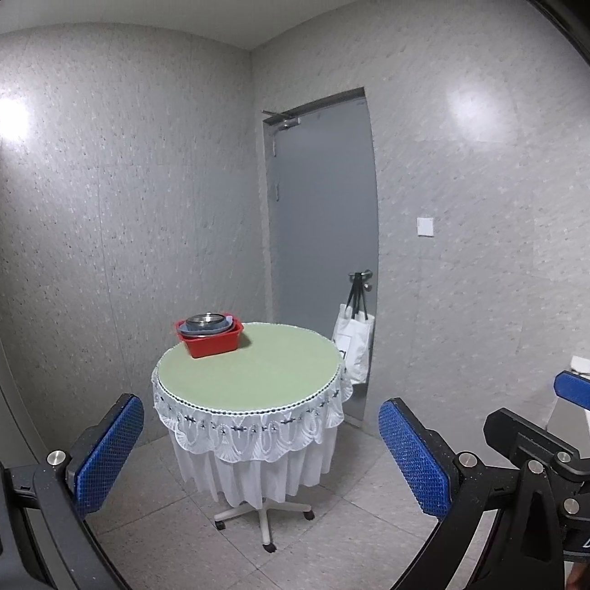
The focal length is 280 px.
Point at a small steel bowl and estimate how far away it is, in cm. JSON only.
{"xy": [204, 320], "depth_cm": 102.2}
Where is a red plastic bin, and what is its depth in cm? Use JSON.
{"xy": [227, 341], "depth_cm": 93.6}
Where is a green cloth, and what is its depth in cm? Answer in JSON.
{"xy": [280, 365], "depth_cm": 84.1}
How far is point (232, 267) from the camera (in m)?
1.97
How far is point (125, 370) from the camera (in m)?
1.58
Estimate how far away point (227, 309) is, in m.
2.01
